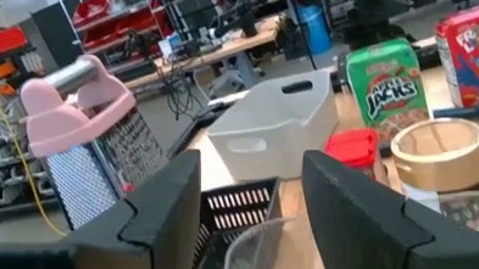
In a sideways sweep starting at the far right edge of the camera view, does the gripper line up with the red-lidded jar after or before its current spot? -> before
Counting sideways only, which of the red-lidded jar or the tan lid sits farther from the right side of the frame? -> the red-lidded jar
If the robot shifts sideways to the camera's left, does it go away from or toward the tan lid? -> away from
